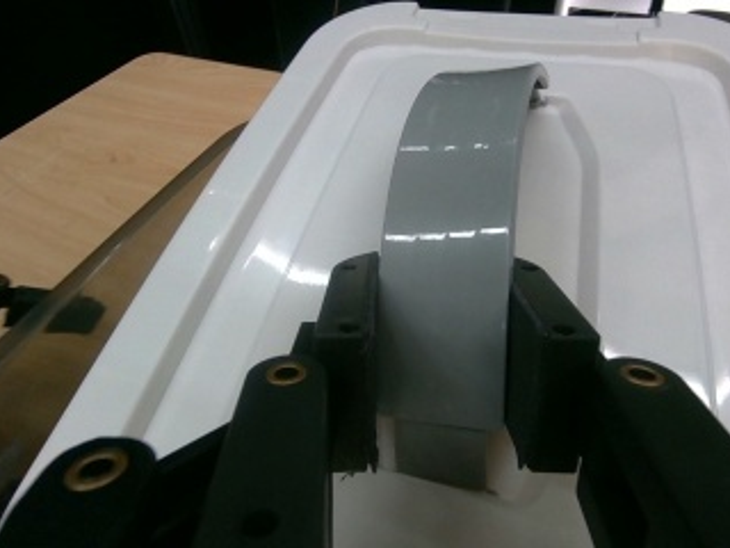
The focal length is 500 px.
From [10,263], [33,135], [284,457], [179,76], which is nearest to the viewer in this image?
[284,457]

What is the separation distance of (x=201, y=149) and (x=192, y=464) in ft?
1.475

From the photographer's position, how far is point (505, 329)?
0.274 ft

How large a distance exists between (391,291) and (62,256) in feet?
1.237

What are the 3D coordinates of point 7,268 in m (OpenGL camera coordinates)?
(-0.268, 0.004, -0.382)

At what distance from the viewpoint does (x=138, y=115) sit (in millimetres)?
524

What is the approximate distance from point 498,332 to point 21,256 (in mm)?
418

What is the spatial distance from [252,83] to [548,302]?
0.542 metres

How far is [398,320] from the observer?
8.9cm

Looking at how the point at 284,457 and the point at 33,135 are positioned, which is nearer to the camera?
the point at 284,457

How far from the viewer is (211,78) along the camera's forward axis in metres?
0.568

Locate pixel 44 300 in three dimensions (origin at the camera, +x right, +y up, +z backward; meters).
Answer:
(-0.158, -0.013, -0.250)

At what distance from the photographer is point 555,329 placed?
0.071m

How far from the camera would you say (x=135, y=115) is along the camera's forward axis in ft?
1.721

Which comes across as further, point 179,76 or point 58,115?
point 179,76

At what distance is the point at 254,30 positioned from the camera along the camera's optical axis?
1367mm

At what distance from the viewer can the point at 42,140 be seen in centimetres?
50.6
